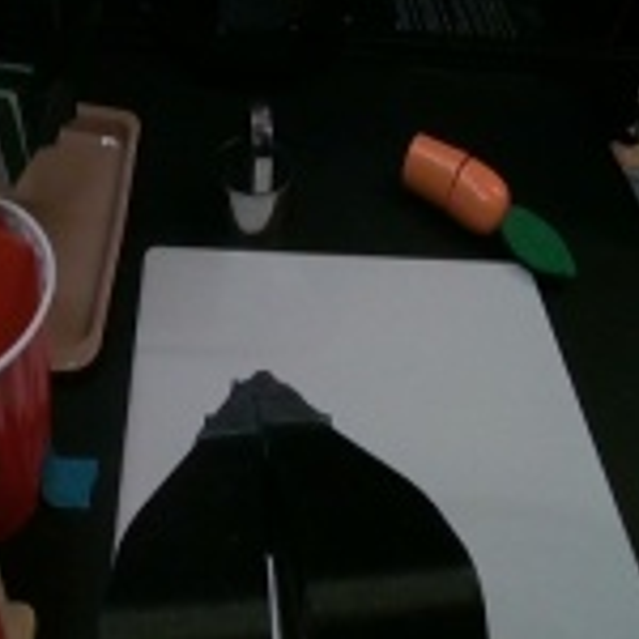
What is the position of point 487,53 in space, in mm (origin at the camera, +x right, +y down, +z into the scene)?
(154, -185, 626)

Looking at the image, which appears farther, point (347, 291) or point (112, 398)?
point (347, 291)

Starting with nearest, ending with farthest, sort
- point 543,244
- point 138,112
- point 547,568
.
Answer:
point 547,568 < point 543,244 < point 138,112

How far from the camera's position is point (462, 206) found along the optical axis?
46.7 cm

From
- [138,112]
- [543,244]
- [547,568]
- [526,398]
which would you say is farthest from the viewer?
[138,112]

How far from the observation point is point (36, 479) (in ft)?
1.012

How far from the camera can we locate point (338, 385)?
0.388 meters

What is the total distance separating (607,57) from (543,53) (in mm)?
58

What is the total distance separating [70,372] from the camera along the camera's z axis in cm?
36.7

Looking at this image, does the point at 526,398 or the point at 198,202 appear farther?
the point at 198,202

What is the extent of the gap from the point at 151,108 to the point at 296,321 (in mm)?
223

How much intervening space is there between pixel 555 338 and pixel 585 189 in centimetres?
14.4

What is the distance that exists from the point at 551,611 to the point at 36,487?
0.252 metres

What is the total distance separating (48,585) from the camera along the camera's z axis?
297 millimetres

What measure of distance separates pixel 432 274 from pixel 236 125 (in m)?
0.192

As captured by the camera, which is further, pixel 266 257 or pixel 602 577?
pixel 266 257

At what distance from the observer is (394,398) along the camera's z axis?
0.387 metres

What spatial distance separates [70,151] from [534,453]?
36.5 centimetres

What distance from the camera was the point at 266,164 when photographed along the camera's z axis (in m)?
0.446

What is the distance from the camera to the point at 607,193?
0.533 meters

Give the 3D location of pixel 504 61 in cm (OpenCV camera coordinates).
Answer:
(17.1, -18.0, 63.1)

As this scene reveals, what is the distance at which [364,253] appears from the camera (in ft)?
1.510

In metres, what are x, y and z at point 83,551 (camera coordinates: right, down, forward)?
(-0.115, 0.085, 0.310)
